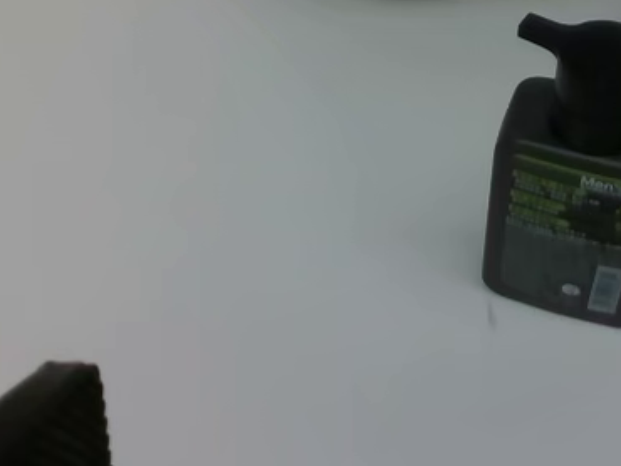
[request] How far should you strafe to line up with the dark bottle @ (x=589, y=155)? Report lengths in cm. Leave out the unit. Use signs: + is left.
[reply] -5.9
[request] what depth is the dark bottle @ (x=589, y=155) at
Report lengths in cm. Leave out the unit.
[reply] 34.7
